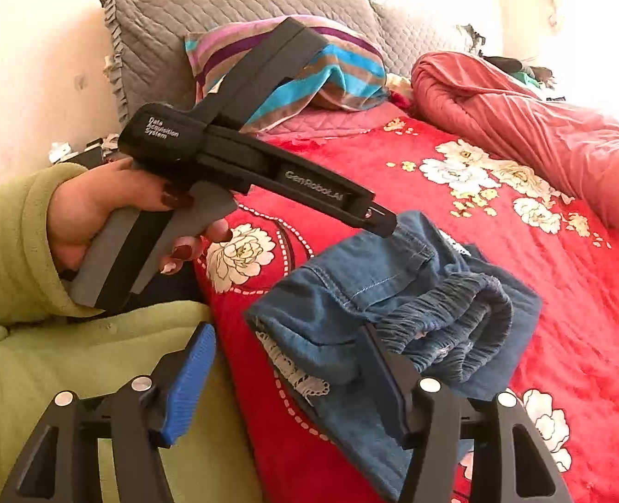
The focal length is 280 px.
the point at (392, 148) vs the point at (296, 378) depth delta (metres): 0.41
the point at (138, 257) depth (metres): 0.14
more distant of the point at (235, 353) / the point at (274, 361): point at (235, 353)
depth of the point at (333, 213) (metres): 0.14
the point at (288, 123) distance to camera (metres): 0.69
